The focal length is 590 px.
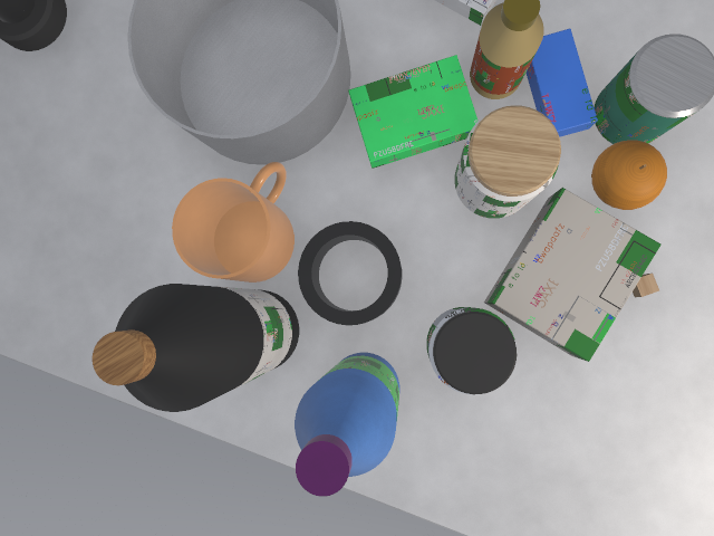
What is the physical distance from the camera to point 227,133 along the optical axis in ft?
2.129

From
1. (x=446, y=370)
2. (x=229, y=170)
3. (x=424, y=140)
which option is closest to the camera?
(x=446, y=370)

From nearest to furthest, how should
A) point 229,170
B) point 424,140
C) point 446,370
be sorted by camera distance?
point 446,370
point 424,140
point 229,170

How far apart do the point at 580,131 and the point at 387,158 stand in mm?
205

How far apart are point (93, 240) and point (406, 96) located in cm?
38.0

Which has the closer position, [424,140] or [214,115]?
[424,140]

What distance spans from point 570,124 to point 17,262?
24.35 inches

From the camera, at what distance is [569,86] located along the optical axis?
23.32 inches

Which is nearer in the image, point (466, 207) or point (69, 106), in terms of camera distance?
point (466, 207)

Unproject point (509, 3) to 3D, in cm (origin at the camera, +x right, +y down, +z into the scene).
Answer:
(12.6, -21.8, 48.7)

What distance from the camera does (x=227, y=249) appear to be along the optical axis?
2.105 feet

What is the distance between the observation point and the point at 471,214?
62.4 cm

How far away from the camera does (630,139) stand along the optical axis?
1.905 ft

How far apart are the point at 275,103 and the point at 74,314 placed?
0.324 meters

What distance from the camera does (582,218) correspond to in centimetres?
55.5

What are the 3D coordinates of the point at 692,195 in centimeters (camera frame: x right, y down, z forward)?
(34.4, -7.4, 60.5)

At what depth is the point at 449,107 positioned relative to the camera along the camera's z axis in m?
0.601

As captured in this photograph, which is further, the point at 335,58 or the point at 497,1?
the point at 497,1

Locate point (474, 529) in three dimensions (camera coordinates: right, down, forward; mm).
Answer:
(121, 269, 606)

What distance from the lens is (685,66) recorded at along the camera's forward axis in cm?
50.6

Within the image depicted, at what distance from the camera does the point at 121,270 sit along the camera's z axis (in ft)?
2.149

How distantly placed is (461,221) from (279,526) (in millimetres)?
558

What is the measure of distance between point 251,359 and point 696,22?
0.568 meters
